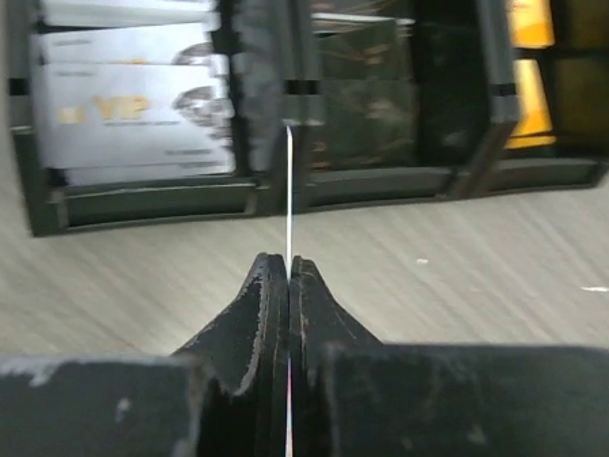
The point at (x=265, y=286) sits 115 mm from the camera.
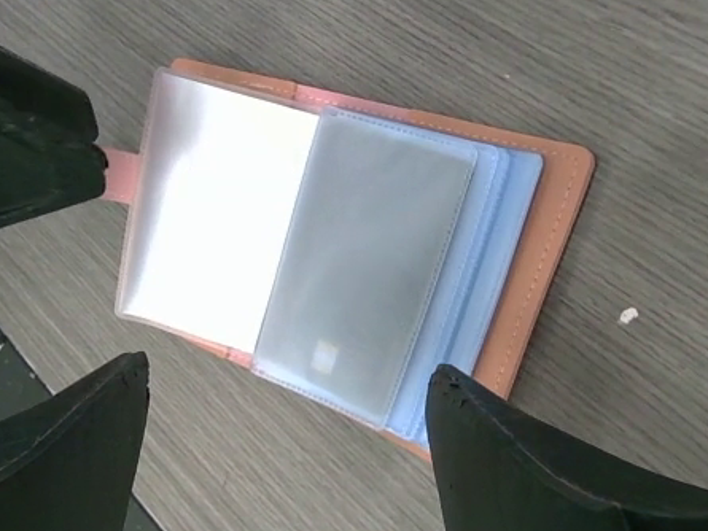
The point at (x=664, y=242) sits 175 mm from the camera.
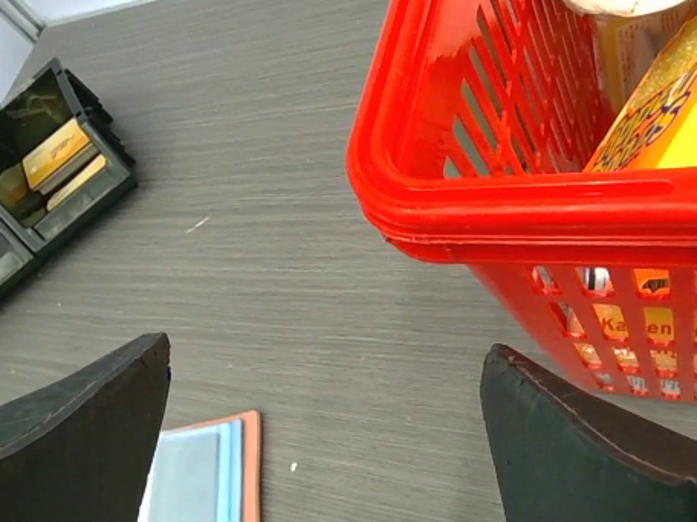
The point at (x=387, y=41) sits 166 mm from the camera.
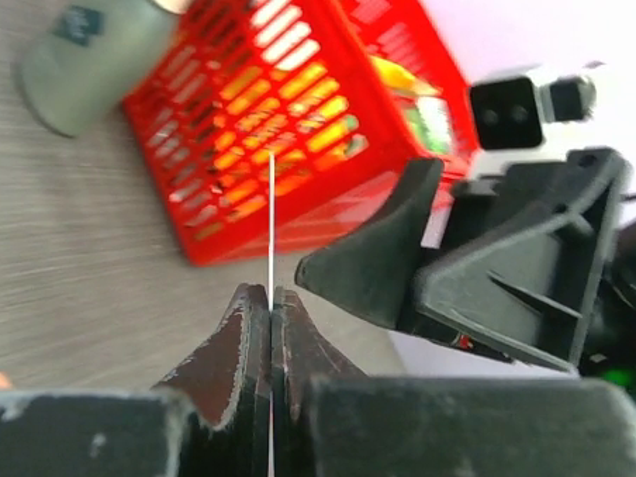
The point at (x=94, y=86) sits 409 mm from the camera.
